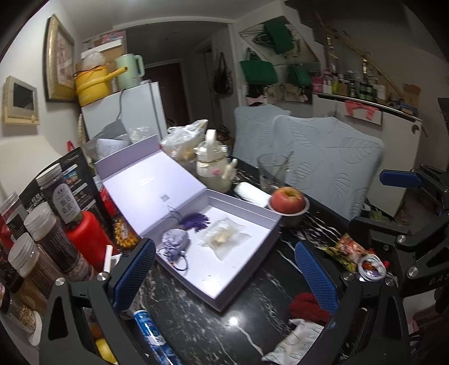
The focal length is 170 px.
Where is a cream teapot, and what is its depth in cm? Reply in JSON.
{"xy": [214, 166], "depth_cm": 47.1}
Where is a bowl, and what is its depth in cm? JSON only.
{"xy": [292, 219], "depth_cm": 35.3}
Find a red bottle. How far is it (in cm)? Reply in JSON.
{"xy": [86, 239], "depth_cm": 23.4}
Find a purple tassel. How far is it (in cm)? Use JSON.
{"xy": [196, 222], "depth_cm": 42.6}
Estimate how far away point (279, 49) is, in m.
1.603
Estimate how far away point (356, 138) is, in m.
0.416
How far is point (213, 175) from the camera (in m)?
0.478
